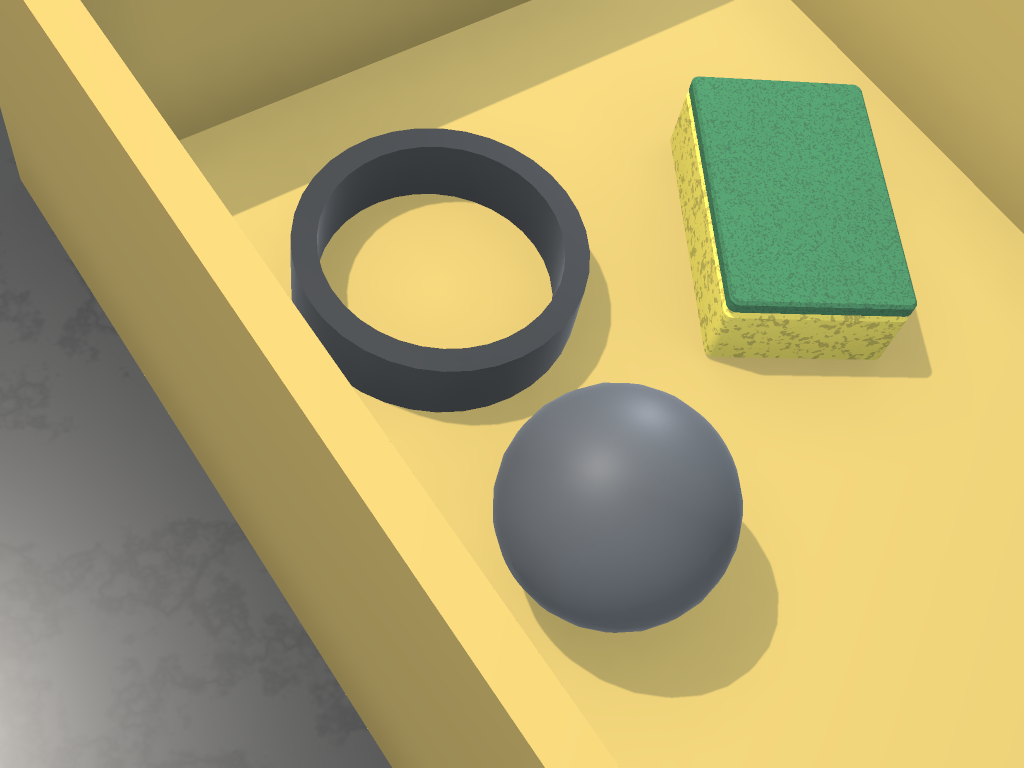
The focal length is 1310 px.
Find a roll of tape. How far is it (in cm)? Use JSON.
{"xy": [462, 178], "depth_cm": 43.2}
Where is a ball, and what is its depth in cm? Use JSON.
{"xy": [617, 507], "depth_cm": 32.0}
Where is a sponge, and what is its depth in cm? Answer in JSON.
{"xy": [788, 221], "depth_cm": 41.3}
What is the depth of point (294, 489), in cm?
29.6
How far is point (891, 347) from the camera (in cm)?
43.5
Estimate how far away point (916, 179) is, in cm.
47.5
